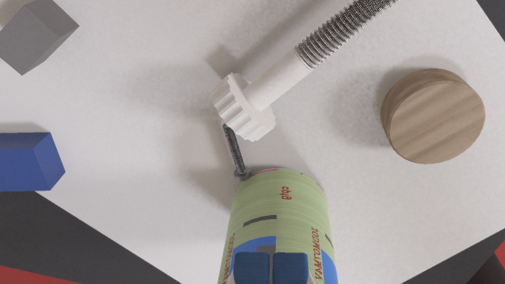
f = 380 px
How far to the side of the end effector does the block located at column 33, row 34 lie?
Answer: left 12.0 cm
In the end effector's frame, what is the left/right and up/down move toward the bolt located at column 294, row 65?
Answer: right 1.0 cm and up 0.2 cm
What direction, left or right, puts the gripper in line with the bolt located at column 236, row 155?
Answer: left
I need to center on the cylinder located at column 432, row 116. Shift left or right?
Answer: right
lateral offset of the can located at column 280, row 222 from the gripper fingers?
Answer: right 0.3 cm
